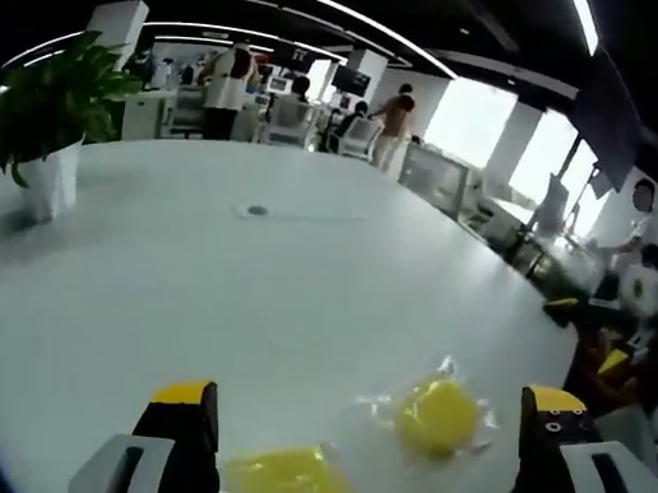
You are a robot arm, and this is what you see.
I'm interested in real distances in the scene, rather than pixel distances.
From pixel <311, 409> to pixel <460, 310> it is 33 cm.
Measured from the camera, pixel <509, 231> is 174 cm away.
The distance from the camera to the rounder block at <438, 415> is 20 cm.
Of the pair pixel <203, 111> and pixel <460, 310>, the one farther out is pixel <203, 111>.
In camera coordinates, pixel <311, 409> has a depth of 22 cm.
The camera is separated from pixel <450, 148> by 442 cm.
